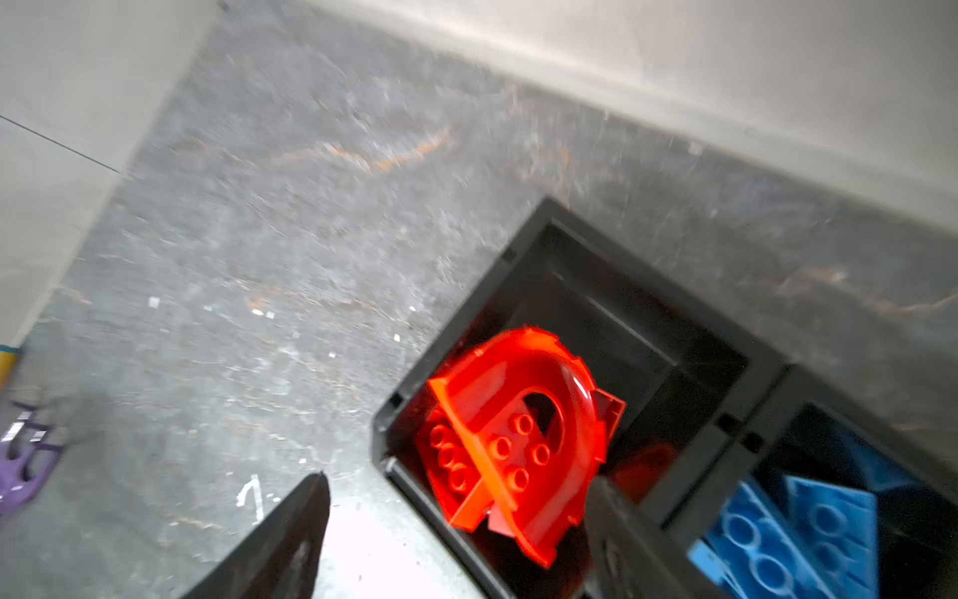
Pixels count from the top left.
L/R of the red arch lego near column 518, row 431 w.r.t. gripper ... right
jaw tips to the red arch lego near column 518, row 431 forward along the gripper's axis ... 6cm
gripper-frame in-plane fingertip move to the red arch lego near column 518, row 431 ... right by 3cm, then down by 4cm
